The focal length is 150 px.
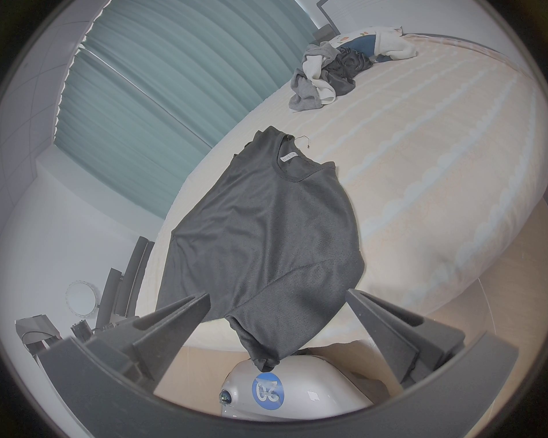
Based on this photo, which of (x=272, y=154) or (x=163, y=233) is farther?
(x=163, y=233)

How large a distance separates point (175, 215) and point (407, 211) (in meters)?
1.055

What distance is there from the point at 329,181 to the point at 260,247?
0.131 m

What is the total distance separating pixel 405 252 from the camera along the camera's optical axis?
102 mm

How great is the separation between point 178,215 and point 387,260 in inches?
36.46

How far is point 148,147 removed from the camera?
138.6 cm

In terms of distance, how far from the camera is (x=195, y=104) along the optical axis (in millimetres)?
1197

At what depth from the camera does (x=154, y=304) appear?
0.407m

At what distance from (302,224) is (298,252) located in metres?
0.038

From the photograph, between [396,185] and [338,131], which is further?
[338,131]

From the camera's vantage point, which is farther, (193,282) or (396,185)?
(193,282)

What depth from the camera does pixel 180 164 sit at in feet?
5.436

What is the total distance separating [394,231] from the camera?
0.116 m

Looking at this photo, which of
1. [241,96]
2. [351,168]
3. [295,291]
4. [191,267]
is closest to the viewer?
[295,291]

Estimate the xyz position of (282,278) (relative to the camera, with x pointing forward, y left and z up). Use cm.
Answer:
(15.8, -1.0, -6.5)

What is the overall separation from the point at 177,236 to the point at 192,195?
1.049 feet

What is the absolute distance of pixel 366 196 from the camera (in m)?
0.152

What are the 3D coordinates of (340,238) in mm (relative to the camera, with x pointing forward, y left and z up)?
(143, -67, -19)

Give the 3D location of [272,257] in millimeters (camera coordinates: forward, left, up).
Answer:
(188, 2, -49)

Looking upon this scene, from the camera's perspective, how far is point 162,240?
749mm

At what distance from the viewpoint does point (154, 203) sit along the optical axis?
201.4 centimetres

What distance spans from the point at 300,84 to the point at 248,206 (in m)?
0.419

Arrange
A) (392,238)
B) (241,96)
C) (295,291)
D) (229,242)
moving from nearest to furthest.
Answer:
(392,238)
(295,291)
(229,242)
(241,96)
